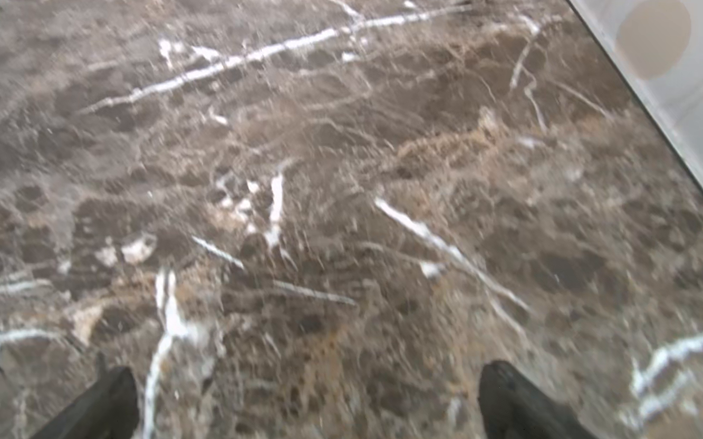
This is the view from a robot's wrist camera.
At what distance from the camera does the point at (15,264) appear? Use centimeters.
about 15.7 centimeters
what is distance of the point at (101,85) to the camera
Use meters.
about 0.201 meters
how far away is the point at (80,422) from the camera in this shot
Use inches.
about 2.8 inches
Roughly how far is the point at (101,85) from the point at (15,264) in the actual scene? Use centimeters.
about 10.9 centimeters
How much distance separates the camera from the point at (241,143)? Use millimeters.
about 196 millimeters
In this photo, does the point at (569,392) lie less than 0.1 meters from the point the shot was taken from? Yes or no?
no
